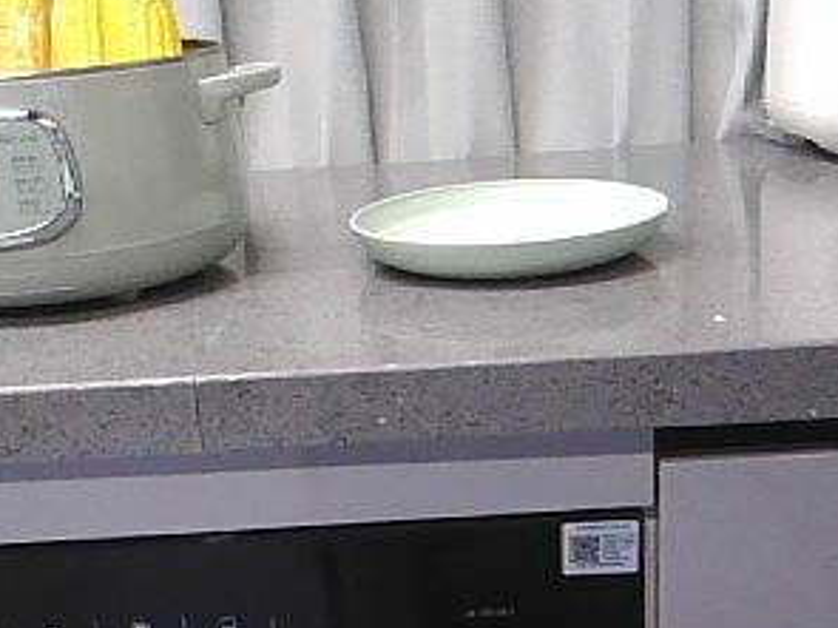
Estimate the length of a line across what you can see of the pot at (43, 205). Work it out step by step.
Real size ≈ 12.4 cm
Opposite edges: (34, 72), (50, 302)
Size in the image = √((50 − 34)² + (302 − 72)²) = 231 px
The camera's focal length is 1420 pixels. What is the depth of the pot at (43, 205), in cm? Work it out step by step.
Depth = focal length × real size ÷ size in the image = 1420 × 12.4 ÷ 231 = 76.2 cm
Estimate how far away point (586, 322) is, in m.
0.74
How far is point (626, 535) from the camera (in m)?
0.73
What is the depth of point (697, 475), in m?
0.71
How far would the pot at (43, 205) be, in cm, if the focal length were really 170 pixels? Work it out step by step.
Depth = focal length × real size ÷ size in the image = 170 × 12.4 ÷ 231 = 9.1 cm
